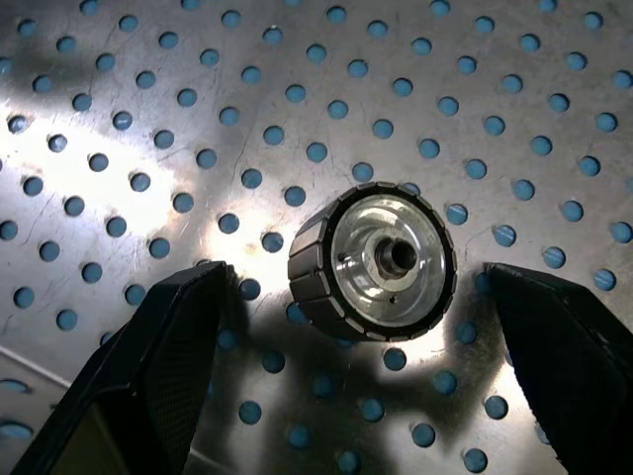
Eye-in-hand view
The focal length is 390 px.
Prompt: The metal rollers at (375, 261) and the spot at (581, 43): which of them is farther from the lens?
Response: the spot at (581, 43)

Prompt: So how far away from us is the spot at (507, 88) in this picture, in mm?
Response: 116 mm

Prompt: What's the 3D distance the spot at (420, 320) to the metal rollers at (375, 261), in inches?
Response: 0.7 in

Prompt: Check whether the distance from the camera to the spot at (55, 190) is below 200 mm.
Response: yep

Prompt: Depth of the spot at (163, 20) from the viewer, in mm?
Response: 118 mm

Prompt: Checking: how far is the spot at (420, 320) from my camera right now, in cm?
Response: 9.1 cm

